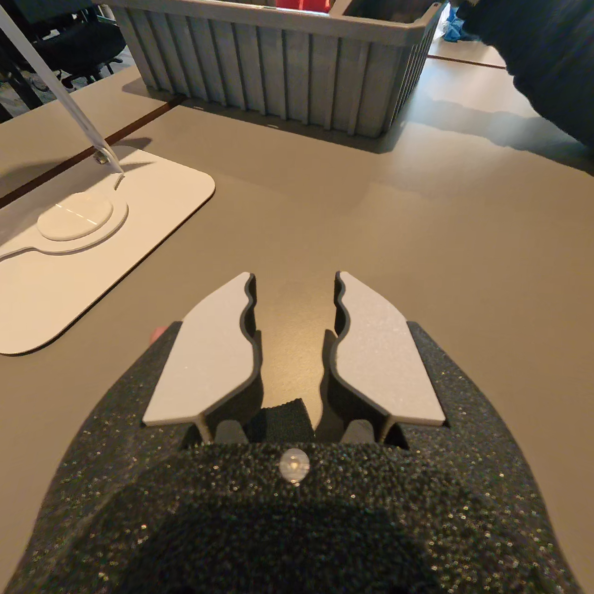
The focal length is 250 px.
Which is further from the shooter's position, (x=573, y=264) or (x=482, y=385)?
(x=573, y=264)

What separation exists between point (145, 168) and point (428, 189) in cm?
31.0

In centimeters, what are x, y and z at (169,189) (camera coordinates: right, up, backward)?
(-13.3, 11.2, -26.0)

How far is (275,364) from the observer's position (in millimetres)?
169

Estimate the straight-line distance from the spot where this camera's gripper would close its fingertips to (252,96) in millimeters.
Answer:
323

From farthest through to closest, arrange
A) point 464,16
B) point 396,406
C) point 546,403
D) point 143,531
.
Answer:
point 464,16, point 546,403, point 396,406, point 143,531

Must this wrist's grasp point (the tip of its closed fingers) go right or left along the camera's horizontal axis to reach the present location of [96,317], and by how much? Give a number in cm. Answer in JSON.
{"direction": "left", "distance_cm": 15.0}

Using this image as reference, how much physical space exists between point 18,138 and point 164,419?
0.475 metres

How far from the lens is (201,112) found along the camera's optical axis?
351mm

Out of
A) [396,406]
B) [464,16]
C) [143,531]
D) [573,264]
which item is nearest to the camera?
[143,531]

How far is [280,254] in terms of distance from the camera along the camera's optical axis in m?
0.218

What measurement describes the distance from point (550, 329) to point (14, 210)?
47.5 centimetres

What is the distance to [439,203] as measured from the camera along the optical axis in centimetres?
25.0

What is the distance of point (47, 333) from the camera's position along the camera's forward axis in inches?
7.00

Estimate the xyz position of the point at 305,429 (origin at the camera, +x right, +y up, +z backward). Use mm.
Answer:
(2, -30, -57)

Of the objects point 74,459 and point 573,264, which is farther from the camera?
point 573,264

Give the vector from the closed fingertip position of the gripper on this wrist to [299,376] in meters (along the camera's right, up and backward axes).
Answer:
(0.003, -0.060, -0.012)

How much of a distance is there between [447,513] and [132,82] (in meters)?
0.609

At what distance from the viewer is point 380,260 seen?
0.702 ft

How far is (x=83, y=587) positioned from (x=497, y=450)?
0.258ft

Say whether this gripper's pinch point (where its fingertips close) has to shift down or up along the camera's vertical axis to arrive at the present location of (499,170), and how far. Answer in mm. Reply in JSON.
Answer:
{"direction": "up", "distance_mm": 133}

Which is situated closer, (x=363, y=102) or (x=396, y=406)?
(x=396, y=406)

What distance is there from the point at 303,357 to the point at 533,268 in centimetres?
20.6

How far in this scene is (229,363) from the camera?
0.079 meters

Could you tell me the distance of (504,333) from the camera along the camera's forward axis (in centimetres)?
17.9

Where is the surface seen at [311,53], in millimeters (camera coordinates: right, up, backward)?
(16, 260, -266)

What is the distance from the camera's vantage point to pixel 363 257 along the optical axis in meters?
0.216
